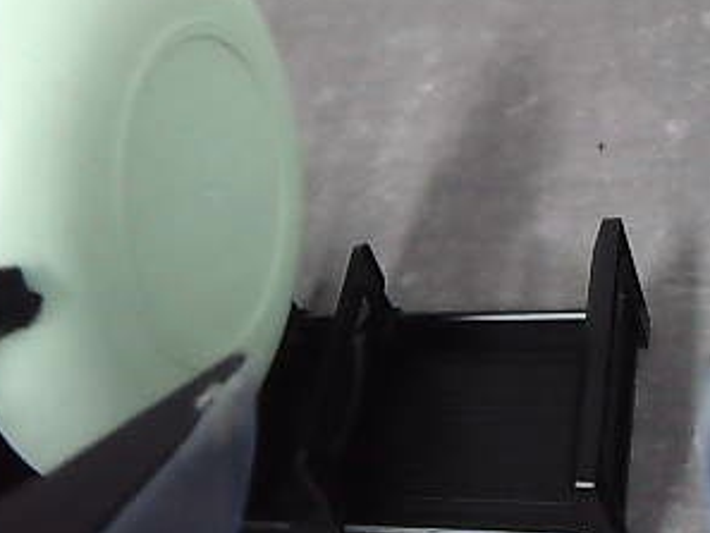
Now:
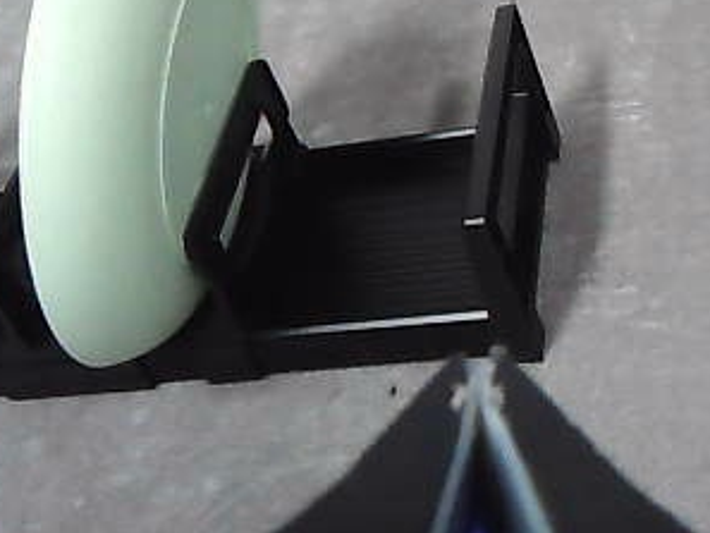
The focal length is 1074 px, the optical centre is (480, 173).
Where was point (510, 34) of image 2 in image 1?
[616, 247]
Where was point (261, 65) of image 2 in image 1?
[364, 249]
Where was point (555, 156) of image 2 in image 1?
[645, 345]
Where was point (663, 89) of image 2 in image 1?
out of view
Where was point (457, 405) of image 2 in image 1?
on the gripper
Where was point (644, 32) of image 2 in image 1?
out of view
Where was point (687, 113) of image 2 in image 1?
out of view
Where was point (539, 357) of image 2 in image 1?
out of view
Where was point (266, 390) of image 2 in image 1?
out of view
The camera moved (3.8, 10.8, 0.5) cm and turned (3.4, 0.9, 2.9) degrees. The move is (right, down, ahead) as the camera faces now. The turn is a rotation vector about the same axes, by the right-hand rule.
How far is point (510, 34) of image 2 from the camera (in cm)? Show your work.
Match in image 1: (616, 247)
Lens distortion: small
Without the rotation = (616, 247) rotated by (-3.4, -0.9, -2.9) degrees = (605, 305)
Disparity in y = 305 - 34 = 271 px
Pixels from centre = 305 - 173 = 132 px
Depth = (focal length * move down - pixels from centre * move ahead) / disparity = (1074 * 10.8 - 132 * 0.5) / 271 = (11599.2 - 66) / 271 = 11533.2 / 271 = 42.6 cm
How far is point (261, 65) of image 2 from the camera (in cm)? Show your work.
Match in image 1: (364, 249)
Lens distortion: small
Without the rotation = (364, 249) rotated by (-3.4, -0.9, -2.9) degrees = (352, 320)
Disparity in y = 320 - 65 = 255 px
Pixels from centre = 320 - 173 = 147 px
Depth = (focal length * move down - pixels from centre * move ahead) / disparity = (1074 * 10.8 - 147 * 0.5) / 255 = (11599.2 - 73.5) / 255 = 11525.7 / 255 = 45.2 cm
